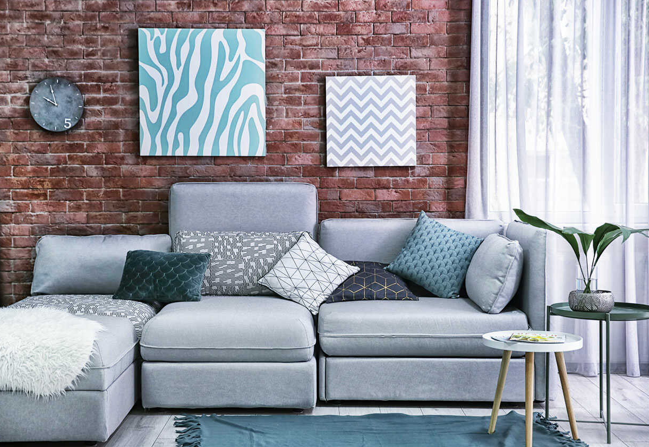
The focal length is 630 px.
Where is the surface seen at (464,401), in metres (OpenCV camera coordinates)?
(0.65, 0.83, 2.94)

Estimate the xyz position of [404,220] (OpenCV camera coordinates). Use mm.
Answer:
(461, -20, 3610)

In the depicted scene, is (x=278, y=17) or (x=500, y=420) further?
(x=278, y=17)

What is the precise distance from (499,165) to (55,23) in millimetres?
2770

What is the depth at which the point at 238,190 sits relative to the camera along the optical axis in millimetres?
3591

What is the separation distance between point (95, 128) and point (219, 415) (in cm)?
195

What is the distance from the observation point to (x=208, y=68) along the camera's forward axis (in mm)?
3736

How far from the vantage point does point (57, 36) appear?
147 inches

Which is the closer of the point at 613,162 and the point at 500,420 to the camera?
the point at 500,420

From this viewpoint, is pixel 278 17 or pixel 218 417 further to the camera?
pixel 278 17

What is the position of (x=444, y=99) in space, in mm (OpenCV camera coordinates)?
(724, -747, 3789)

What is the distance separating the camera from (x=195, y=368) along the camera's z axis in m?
2.79

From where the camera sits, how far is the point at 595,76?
360 centimetres

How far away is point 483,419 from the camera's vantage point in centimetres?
273

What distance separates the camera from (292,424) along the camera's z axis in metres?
2.68

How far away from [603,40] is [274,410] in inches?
107

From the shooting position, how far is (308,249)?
3.35 metres

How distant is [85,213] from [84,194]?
0.12m

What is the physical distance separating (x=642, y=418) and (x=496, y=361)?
674 millimetres

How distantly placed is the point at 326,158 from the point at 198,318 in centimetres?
141

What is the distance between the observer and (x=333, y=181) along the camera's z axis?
3826 millimetres
